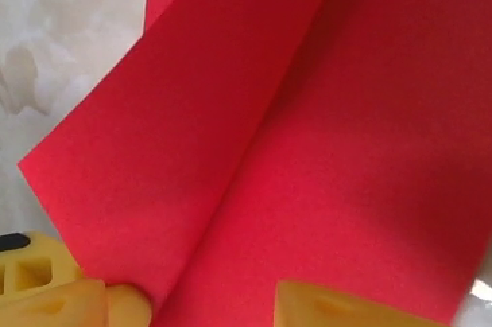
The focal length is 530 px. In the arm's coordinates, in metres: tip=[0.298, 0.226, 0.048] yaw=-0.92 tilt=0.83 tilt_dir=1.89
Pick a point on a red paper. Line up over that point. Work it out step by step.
Red paper: pixel (370, 186)
Going straight down, the gripper lands at: (310, 239)
Gap right in the image ≈ 0.013 m
Gap up in the image ≈ 0.017 m
Image right, in the arm's axes = (cos(yaw), sin(yaw)) = (cos(-0.92), sin(-0.92)) = (0.606, -0.796)
Image up, in the arm's axes = (-sin(yaw), cos(yaw)) = (0.796, 0.606)
Move = gap right × image right + gap up × image up = 0.013 × (0.606, -0.796) + 0.017 × (0.796, 0.606) = (0.021, 0.000) m
New position = tip + move = (0.298, 0.226) + (0.021, 0.000) = (0.319, 0.226) m
Distance to move = √(0.021² + 0.000²) = 0.021 m
Lined up already (within 0.02 m)? 0.021 ≥ 0.02, so no
